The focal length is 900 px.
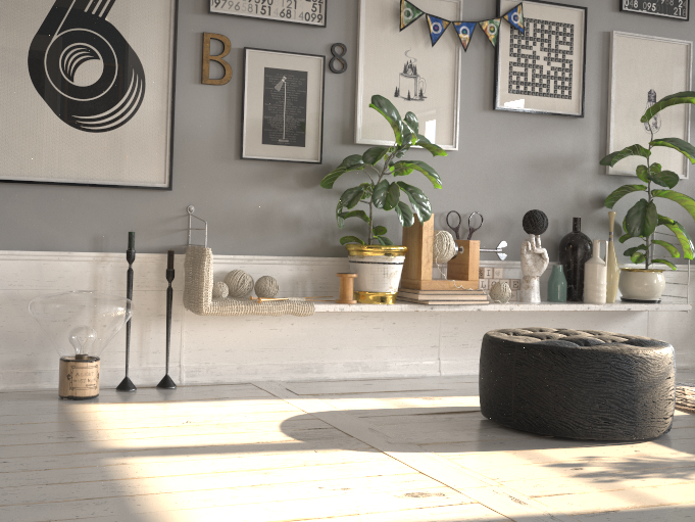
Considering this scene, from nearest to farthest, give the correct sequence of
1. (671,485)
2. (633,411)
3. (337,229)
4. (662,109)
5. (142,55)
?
1. (671,485)
2. (633,411)
3. (142,55)
4. (337,229)
5. (662,109)

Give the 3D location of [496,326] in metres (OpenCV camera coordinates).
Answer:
(0.79, 0.35, 4.88)

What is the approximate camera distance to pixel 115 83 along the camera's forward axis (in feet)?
12.9

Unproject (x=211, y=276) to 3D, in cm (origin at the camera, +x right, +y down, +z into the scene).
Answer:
(-59, 7, 388)

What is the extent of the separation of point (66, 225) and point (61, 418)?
38.2 inches

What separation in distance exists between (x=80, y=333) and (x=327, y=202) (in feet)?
4.68

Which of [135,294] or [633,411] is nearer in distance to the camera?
[633,411]

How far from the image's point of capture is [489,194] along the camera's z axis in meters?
4.83

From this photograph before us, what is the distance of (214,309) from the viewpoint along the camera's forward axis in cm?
389

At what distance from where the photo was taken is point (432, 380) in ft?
14.9

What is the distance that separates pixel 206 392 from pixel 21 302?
890 millimetres

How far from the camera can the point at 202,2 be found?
4121mm

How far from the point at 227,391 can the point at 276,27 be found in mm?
1733

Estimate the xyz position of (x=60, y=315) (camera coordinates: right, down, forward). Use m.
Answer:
(-1.12, 0.21, 3.49)

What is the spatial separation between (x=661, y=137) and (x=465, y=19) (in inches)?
55.8

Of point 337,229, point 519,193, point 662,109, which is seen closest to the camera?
point 337,229

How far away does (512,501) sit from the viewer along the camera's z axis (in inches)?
99.5

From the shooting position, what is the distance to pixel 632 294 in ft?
16.3

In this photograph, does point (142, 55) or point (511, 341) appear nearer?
point (511, 341)

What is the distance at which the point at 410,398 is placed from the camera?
4023 mm

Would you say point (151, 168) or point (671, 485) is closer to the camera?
point (671, 485)

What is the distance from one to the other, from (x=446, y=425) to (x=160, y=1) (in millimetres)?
2236

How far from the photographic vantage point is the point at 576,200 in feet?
16.6
